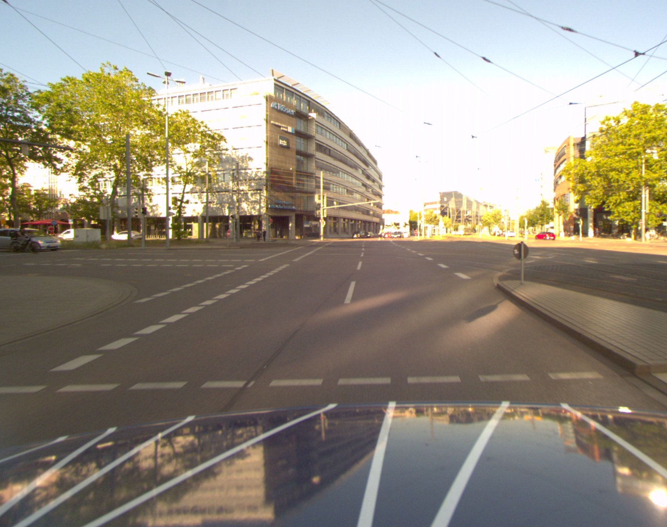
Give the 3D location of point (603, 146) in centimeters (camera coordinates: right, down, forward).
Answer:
(4258, -1820, 4479)

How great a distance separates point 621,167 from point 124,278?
183 ft

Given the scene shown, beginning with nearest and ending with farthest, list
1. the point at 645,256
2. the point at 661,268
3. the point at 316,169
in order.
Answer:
1. the point at 661,268
2. the point at 645,256
3. the point at 316,169

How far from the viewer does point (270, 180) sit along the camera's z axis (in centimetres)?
5139

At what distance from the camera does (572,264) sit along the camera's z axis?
44.2 feet

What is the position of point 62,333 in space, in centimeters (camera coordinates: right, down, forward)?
(-454, 116, 685)

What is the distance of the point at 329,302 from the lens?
8043mm

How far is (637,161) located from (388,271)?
47966 mm

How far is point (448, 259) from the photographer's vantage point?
16.9 metres

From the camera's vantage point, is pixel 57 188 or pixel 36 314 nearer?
pixel 36 314

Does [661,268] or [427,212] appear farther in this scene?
[427,212]

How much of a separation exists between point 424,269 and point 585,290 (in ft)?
19.9

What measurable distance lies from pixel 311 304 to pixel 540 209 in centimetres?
7251

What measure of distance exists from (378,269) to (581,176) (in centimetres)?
5486

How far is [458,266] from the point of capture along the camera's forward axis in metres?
13.7

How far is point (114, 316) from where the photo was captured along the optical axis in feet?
26.4

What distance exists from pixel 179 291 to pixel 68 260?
13730mm

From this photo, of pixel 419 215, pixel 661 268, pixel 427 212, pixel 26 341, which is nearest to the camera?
pixel 26 341

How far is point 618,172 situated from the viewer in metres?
39.3

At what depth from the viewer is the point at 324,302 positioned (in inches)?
317

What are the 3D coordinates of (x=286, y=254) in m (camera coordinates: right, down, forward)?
(-2.84, -0.68, 23.04)

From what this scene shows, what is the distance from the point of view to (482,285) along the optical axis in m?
8.90
